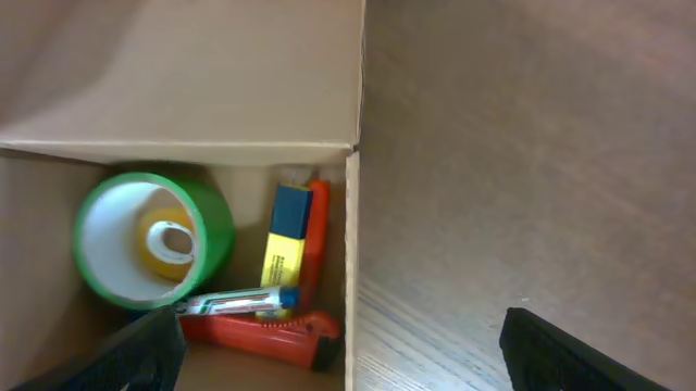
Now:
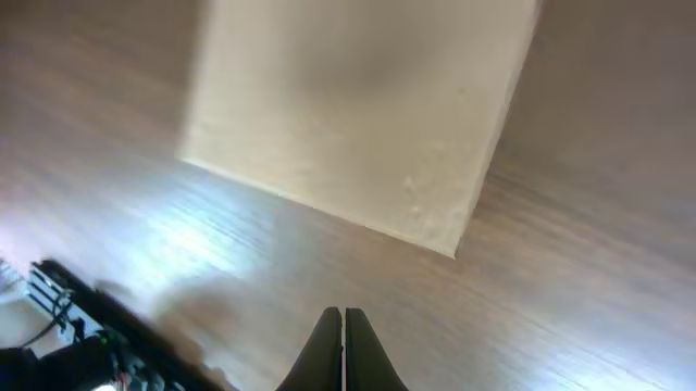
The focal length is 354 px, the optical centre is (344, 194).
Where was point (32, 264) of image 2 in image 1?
out of view
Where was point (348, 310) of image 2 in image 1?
on the gripper
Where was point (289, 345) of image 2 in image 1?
out of view
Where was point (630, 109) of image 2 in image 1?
[470, 259]
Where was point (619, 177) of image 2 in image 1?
[457, 315]
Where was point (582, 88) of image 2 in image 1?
[438, 234]
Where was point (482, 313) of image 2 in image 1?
out of view
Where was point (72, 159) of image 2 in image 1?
out of view
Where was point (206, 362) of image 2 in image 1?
out of view
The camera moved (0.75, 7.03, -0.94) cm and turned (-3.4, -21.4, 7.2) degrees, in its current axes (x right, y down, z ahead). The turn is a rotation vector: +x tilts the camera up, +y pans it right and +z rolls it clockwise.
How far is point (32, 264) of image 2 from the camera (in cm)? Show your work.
Match in image 1: out of view, so can't triangulate
Depth by eye ≈ 51.0 cm
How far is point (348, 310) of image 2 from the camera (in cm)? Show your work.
Match in image 1: it moves with the camera, so can't triangulate
Depth by eye ≈ 9.5 cm
